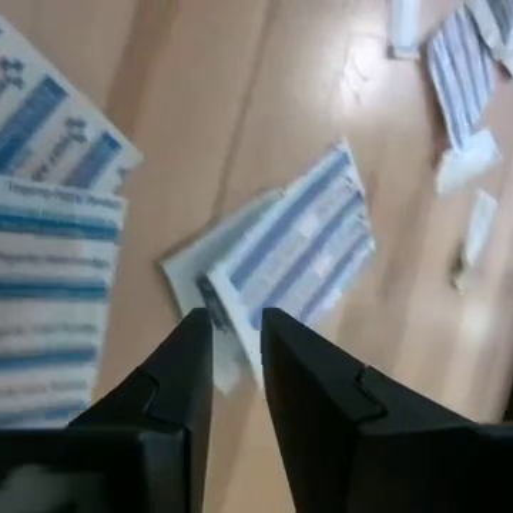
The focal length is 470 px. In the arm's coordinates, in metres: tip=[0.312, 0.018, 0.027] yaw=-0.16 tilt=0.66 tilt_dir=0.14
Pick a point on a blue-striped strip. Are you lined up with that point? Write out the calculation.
Blue-striped strip: at (298, 250)
Spot straight below the gripper: (166, 300)
Offset right in the image ≈ 0.059 m
Offset up in the image ≈ 0.010 m
Image right, in the arm's axes = (cos(yaw), sin(yaw)) = (cos(-0.16), sin(-0.16)) = (0.987, -0.159)
Image up, in the arm's axes = (-sin(yaw), cos(yaw)) = (0.159, 0.987)
Move = offset right * image right + offset up * image up = 0.059 * (0.987, -0.159) + 0.010 * (0.159, 0.987) = (0.060, 0.000) m
New position = tip + move = (0.312, 0.018) + (0.060, 0.000) = (0.372, 0.018) m
Distance to move = sqrt(0.060^2 + 0.000^2) = 0.060 m
Lined up (within 0.02 m)? 0.060 >= 0.02, so no
